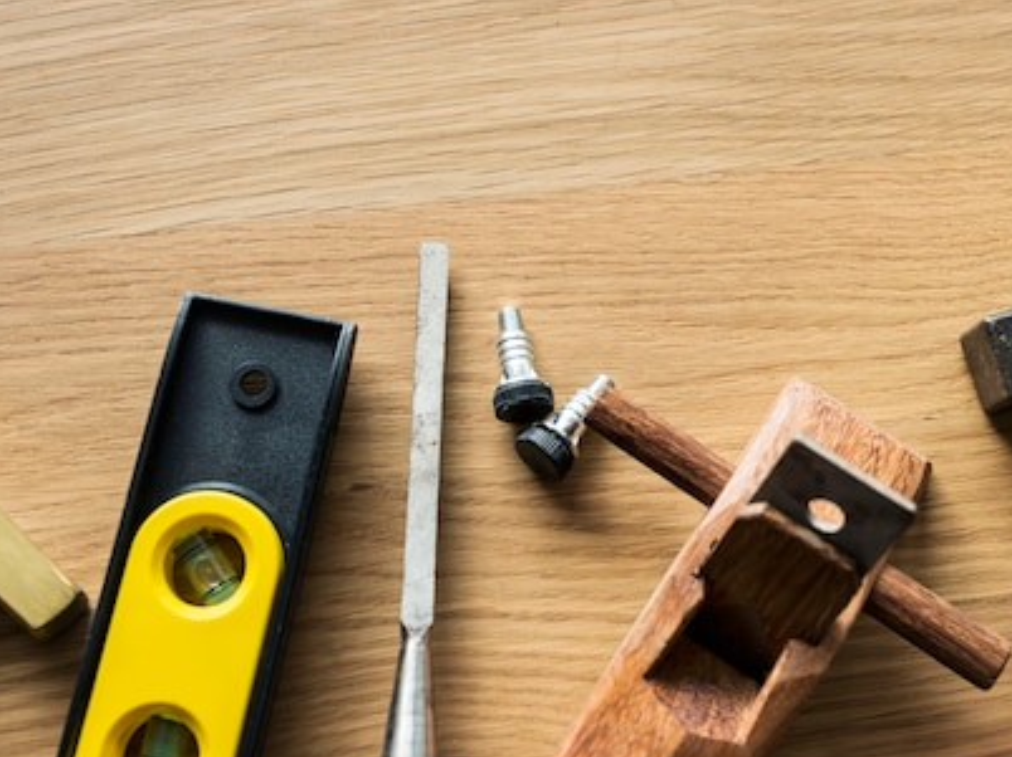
Q1. So how far away from us is the bolt @ [519, 375] in this picture? Don't use digits.
A1. Fifty-four centimetres

Q2. Estimate the true distance between the spot at pixel [76, 222] and the spot at pixel [917, 119]. Don't use digits.
A2. Twenty-four centimetres

Q3. What's the spatial distance between the bolt @ [519, 375] and the spot at pixel [426, 74]? Don't use digits.
A3. Ten centimetres

Q4. How far is the spot at pixel [917, 119] from where the picture was taken? Don't use digits.
A4. Fifty-eight centimetres

Q5. Give me the depth of the spot at pixel [426, 74]. Don't use digits.
A5. Fifty-seven centimetres

Q6. Depth of the spot at pixel [76, 222] from the viewer? Don't use digits.
A6. Fifty-five centimetres

Q7. quick q: the spot at pixel [512, 71] under 30 centimetres from the cam?
A7. Nope

